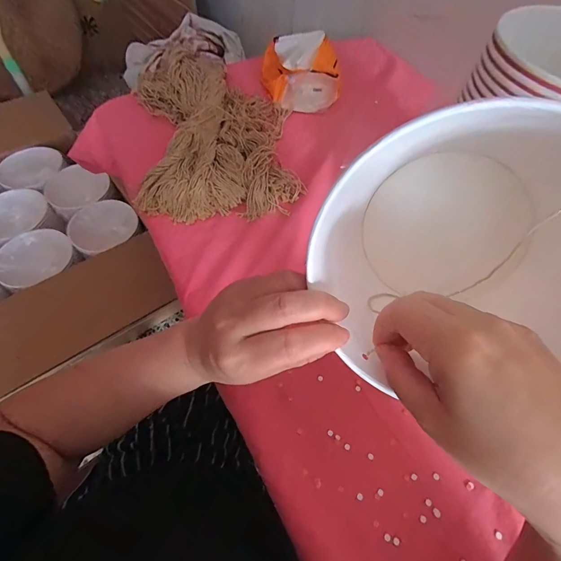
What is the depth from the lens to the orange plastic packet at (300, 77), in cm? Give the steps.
Edge pixels: (303, 32), (303, 113)
Physical size parallel to the image plane ≈ 13.7 cm
Apparent size = 113 - 32 = 81 px
Focal length ≈ 320 px
Depth = focal length * physical size / apparent size = 320 * 13.7 / 81 = 54.1 cm
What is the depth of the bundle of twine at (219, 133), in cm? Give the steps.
Edge pixels: (187, 42), (187, 224)
Physical size parallel to the image plane ≈ 27.3 cm
Apparent size = 224 - 42 = 182 px
Depth = focal length * physical size / apparent size = 320 * 27.3 / 182 = 48.0 cm
